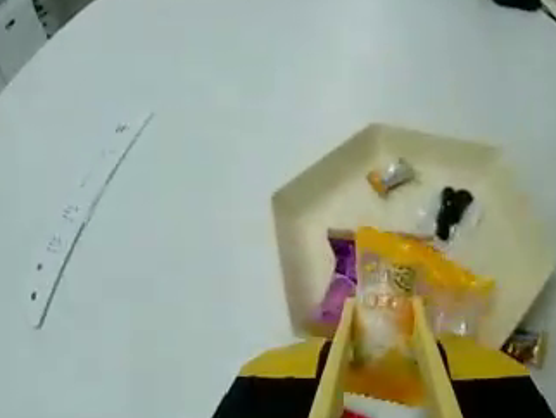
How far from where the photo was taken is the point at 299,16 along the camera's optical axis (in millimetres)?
517

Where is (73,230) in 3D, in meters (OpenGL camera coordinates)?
(-0.235, -0.027, -0.365)

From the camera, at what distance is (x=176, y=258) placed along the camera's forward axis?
12.47 inches

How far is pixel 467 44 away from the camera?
16.01 inches

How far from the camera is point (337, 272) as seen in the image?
252mm

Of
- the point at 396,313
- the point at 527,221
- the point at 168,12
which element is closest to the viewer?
the point at 396,313

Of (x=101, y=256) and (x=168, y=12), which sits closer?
(x=101, y=256)

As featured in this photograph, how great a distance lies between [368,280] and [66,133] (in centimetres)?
51.3

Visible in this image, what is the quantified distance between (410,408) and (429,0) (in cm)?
57.9

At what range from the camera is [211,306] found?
0.285 metres

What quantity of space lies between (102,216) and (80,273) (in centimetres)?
6.7

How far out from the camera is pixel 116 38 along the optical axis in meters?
0.629

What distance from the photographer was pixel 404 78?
386 mm

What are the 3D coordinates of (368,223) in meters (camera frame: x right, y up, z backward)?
(0.073, -0.012, -0.288)

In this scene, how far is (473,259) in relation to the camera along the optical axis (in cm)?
24.8

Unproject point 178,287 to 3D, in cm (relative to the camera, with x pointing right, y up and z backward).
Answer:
(-8.7, -6.6, -30.1)

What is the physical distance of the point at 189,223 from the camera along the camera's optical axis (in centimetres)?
33.4

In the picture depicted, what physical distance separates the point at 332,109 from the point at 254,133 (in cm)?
8.7

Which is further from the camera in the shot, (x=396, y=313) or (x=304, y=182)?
(x=304, y=182)

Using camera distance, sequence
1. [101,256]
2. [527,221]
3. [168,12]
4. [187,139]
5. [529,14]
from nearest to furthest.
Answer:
[527,221] < [101,256] < [187,139] < [529,14] < [168,12]

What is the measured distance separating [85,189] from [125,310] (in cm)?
17.3

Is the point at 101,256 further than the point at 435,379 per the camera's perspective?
Yes

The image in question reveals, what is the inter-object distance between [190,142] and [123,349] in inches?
8.91
